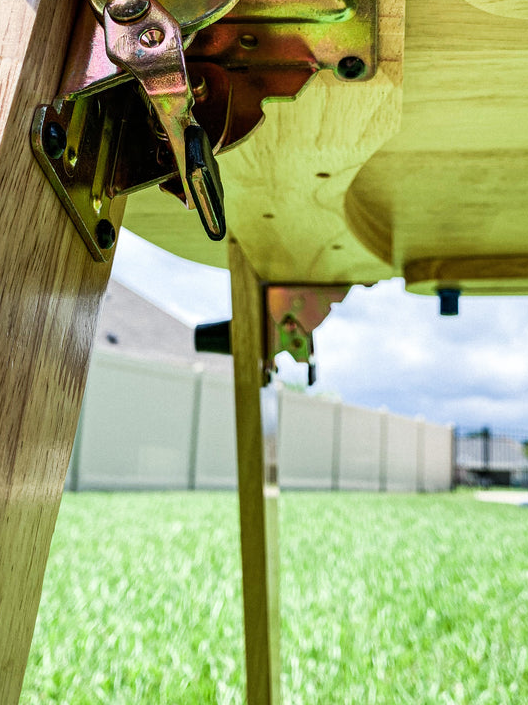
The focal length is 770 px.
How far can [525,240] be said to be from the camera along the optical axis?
1019 mm

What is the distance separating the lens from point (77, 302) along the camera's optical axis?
1.26 feet

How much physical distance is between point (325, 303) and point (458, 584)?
2471mm

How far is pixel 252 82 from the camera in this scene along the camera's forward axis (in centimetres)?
45

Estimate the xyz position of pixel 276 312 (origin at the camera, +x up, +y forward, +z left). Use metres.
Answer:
(0.06, 1.06, -0.02)

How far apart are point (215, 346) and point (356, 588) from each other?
223 cm

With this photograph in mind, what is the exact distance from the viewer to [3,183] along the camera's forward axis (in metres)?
0.31

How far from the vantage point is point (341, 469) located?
12.9 meters

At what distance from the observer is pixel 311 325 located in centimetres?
107

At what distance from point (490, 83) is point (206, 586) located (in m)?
2.64

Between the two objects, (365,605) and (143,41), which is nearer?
(143,41)

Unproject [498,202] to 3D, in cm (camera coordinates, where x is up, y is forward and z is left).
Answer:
(17, 85, -27)

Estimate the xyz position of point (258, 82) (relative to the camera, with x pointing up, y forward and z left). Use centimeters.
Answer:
(16, 45, 0)

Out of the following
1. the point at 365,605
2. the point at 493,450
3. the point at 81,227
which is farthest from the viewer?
the point at 493,450

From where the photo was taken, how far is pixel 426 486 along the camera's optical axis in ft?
52.3

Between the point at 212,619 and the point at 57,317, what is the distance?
228cm

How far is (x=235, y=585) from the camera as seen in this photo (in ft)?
9.78

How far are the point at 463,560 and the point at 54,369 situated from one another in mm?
3826

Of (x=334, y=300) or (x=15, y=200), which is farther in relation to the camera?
(x=334, y=300)

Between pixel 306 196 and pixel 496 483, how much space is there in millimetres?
19214

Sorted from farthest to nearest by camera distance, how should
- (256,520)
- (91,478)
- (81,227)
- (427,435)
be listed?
(427,435) → (91,478) → (256,520) → (81,227)

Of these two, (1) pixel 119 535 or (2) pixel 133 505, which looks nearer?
(1) pixel 119 535

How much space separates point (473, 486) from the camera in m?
18.4
